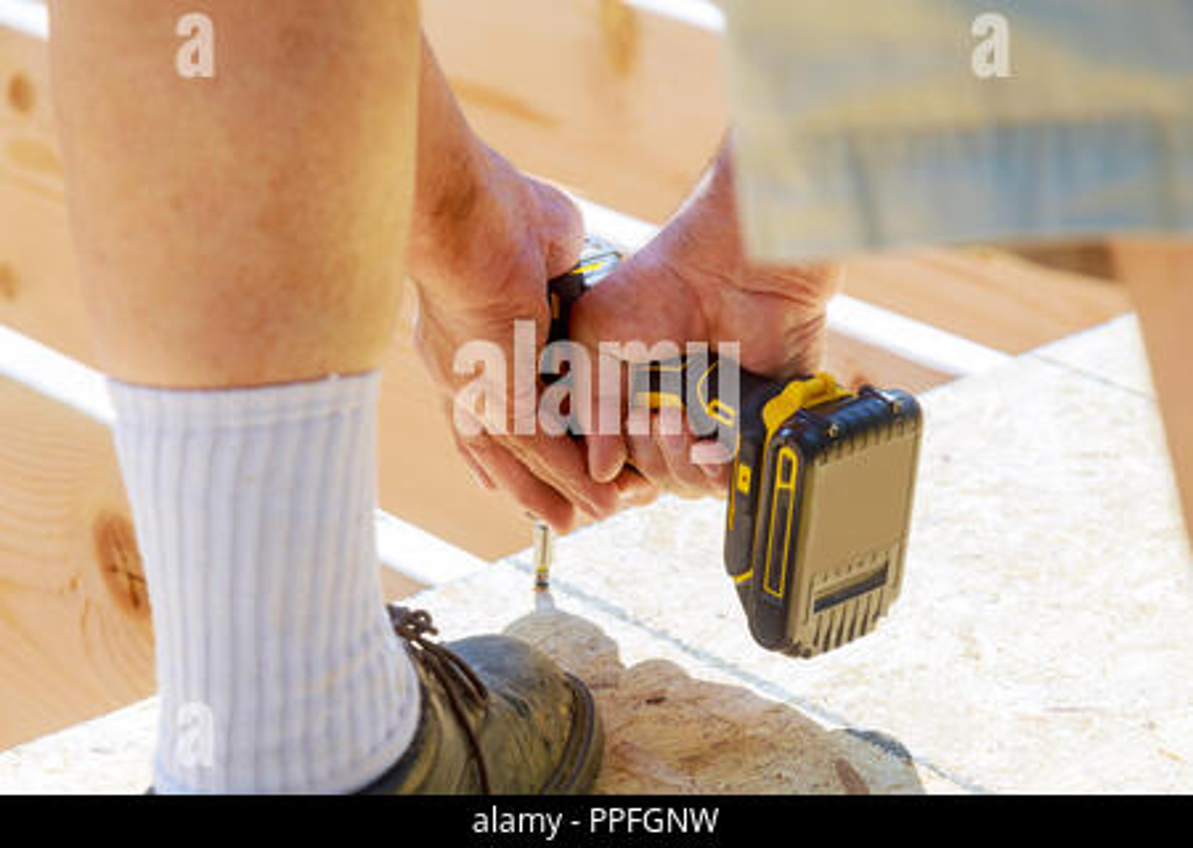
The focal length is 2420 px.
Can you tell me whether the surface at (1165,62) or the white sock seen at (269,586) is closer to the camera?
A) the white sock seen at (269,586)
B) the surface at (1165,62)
B
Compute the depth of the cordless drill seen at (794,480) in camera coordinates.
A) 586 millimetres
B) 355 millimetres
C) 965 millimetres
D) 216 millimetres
C
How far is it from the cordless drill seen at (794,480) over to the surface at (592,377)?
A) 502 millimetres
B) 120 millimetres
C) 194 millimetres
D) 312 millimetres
C
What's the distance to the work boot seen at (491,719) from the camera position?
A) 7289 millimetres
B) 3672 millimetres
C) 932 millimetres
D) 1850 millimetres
C
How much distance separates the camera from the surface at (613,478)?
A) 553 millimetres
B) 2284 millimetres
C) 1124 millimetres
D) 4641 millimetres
C
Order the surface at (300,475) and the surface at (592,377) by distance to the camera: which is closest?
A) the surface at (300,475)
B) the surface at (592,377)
A
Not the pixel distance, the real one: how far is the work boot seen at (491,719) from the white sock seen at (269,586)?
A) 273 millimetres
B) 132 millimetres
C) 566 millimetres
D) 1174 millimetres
B
